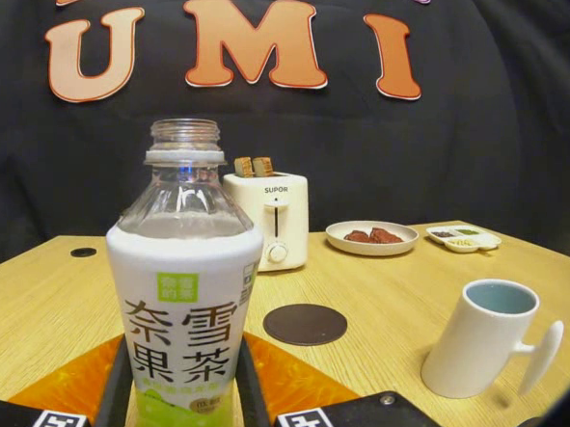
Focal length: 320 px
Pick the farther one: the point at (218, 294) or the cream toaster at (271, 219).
cream toaster at (271, 219)
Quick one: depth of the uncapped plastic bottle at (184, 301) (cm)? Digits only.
9.0
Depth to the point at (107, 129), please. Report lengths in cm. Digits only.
64.7
